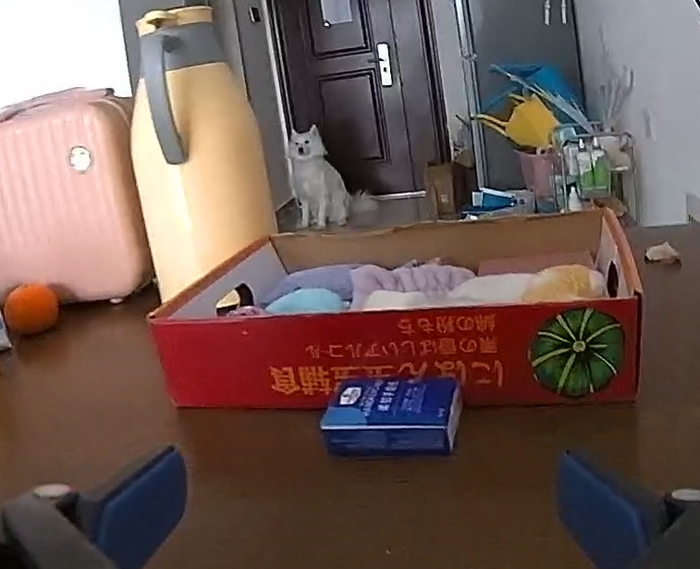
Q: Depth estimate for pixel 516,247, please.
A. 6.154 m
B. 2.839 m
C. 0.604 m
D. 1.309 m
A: C
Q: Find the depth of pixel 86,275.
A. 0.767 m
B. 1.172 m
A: A
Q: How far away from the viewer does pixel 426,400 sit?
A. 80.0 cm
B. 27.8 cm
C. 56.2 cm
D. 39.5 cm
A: D
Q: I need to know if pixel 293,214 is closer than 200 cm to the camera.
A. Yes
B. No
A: B
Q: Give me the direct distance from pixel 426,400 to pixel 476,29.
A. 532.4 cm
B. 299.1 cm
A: B
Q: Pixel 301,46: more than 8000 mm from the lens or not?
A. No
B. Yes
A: A
